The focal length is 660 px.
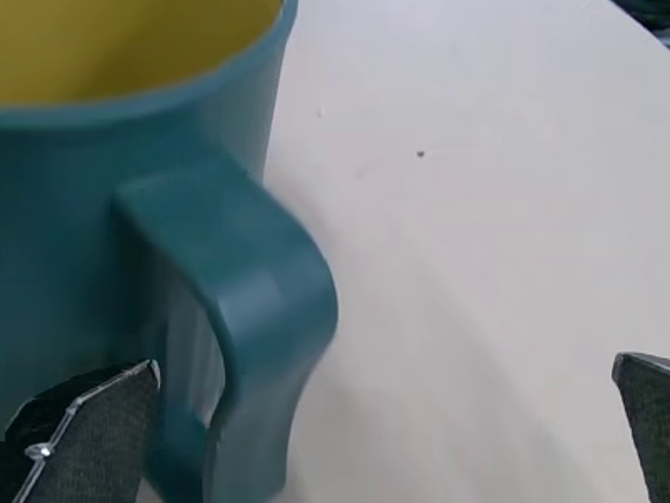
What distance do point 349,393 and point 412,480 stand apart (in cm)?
2.4

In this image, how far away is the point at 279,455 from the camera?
0.374 ft

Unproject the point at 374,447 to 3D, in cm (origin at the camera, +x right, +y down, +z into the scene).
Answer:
(0.9, 4.3, 14.1)

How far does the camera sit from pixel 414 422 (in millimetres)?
149

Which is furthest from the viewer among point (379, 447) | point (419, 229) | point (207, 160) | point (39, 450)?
point (419, 229)

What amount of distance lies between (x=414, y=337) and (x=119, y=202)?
0.336 ft

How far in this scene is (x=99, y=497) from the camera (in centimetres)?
7.3

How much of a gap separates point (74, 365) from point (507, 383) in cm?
10.7

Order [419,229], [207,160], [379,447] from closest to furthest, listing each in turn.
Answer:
[207,160] < [379,447] < [419,229]

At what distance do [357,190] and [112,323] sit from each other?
0.121 m

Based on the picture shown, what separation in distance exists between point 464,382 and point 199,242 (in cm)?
10.0

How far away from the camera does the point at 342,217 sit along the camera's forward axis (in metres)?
0.195

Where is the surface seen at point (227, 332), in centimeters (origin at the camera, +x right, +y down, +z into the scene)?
(-1.3, 0.9, 7.6)

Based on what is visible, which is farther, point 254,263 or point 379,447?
point 379,447

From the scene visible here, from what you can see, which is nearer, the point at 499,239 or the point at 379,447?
the point at 379,447

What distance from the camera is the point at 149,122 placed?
7.8 centimetres

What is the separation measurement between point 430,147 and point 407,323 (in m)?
0.084

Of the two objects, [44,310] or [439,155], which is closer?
[44,310]

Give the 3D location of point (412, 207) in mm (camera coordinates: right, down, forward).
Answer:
(24, -13, 206)

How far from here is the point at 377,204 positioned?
0.203 metres

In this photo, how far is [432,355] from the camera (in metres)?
0.165

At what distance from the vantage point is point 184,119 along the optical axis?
0.082m

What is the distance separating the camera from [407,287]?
0.180m
